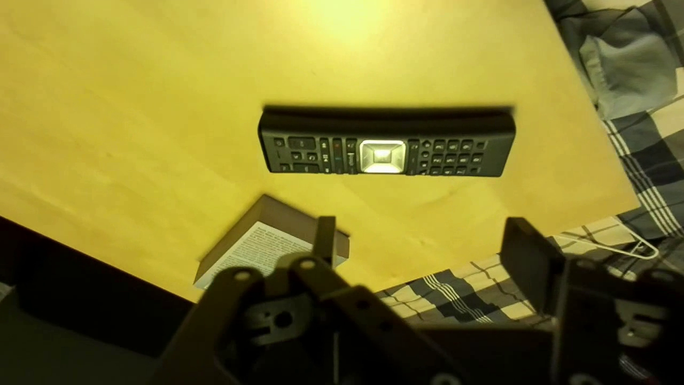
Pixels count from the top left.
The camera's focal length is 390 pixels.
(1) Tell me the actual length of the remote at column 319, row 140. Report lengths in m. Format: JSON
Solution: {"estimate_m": 0.182}
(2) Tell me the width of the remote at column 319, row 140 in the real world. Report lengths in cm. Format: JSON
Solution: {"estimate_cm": 4.8}
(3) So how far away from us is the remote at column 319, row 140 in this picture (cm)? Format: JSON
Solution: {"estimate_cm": 28.5}
